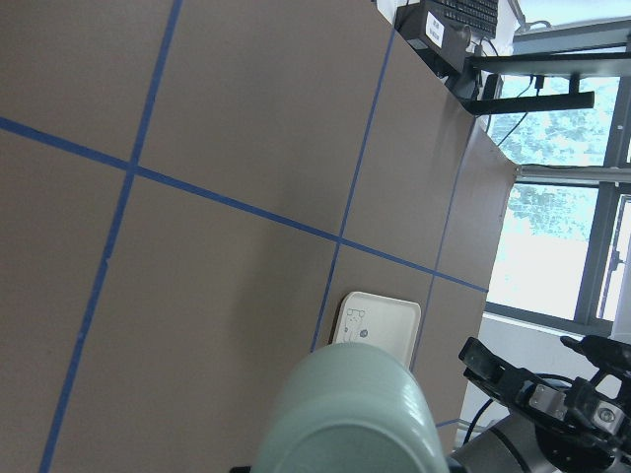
I want to know how far the point at (35, 448) is from the camera.
[1] 46.5 cm
[2] 23.1 cm
[3] 11.4 cm
[1] 46.5 cm
I want to know how far the point at (209, 342) is from the camera.
[1] 20.2 cm
[2] 61.9 cm
[3] 108.3 cm
[4] 35.3 cm
[2] 61.9 cm
I want to know how far the point at (143, 383) is from the camera.
[1] 129.9 cm
[2] 35.8 cm
[3] 84.5 cm
[4] 55.0 cm
[4] 55.0 cm
I want to know how far the point at (203, 359) is from the camera.
[1] 61.4 cm
[2] 33.6 cm
[1] 61.4 cm
I want to know how far the point at (479, 201) is from the camera.
[1] 79.5 cm
[2] 128.0 cm
[3] 49.4 cm
[4] 206.0 cm
[2] 128.0 cm
